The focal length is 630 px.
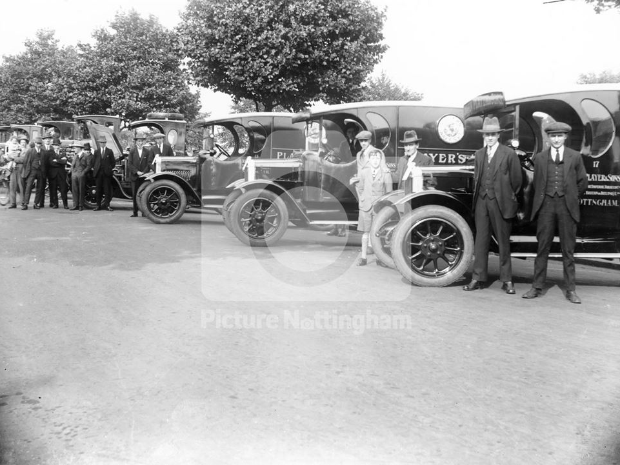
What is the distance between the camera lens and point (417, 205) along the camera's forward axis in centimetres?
705

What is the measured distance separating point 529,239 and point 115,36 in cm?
2748

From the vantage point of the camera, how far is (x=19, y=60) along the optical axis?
142 feet

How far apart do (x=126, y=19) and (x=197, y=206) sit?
1999 cm

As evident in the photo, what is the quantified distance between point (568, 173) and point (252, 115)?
7.77m

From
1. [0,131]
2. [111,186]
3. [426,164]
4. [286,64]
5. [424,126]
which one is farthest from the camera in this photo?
[0,131]

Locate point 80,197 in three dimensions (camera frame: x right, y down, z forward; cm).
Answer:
(-580, -88, 1591)

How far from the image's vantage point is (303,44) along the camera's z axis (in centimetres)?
2134

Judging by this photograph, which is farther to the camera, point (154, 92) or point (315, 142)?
point (154, 92)

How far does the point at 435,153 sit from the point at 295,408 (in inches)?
307

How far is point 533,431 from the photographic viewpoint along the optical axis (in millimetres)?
3084

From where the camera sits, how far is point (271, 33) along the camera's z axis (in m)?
21.3

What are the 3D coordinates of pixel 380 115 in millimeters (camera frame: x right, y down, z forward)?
(1104, -1843, 9881)

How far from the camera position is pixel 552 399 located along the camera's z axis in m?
3.50

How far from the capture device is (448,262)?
22.4 feet

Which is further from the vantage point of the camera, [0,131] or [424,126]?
[0,131]

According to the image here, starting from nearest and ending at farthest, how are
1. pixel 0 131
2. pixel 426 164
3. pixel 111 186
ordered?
pixel 426 164, pixel 111 186, pixel 0 131

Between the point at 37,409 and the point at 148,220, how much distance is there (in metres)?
10.6

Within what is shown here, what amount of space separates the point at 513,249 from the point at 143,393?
4744mm

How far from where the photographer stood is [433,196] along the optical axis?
696 cm

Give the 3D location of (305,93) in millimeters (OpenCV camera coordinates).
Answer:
(-165, -5077, 23031)

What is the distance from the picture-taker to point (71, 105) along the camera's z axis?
32151mm

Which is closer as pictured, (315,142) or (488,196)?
(488,196)
